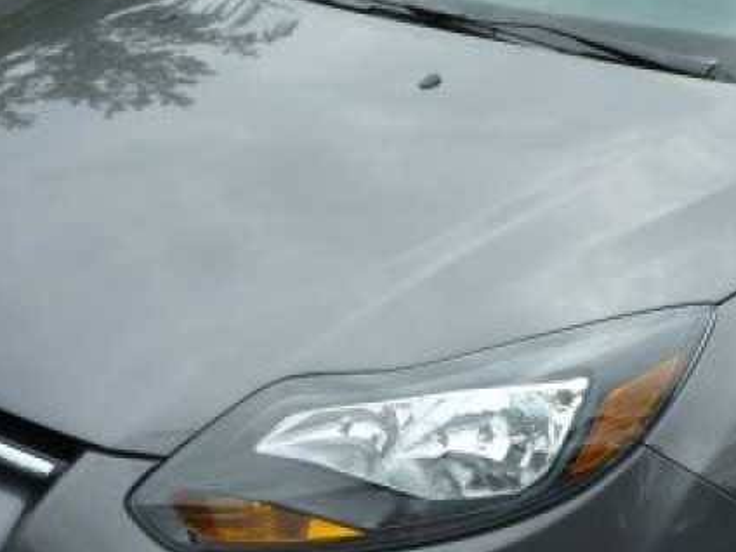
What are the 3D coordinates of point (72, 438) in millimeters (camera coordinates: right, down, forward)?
(-340, 187, 1912)

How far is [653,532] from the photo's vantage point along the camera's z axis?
187 centimetres

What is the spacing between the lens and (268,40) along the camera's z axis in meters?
2.77

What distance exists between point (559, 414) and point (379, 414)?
0.21 meters

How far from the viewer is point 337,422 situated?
189cm

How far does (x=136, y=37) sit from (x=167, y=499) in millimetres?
1200

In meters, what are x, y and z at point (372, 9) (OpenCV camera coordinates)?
(0.01, -0.47, 2.87)

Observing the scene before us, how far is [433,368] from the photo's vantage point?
6.30 ft

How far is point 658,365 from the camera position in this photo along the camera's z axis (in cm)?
195

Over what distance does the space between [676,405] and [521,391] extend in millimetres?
190

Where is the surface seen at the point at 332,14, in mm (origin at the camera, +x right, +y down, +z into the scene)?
(-61, -455, 2857)

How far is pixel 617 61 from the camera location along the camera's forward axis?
2604mm

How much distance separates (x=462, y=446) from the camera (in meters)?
1.87

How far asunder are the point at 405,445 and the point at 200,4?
1.34 m

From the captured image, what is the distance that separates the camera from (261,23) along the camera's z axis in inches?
112

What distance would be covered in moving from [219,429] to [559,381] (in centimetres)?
40

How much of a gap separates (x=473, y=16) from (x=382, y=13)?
0.17 metres

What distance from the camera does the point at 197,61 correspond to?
8.89 ft
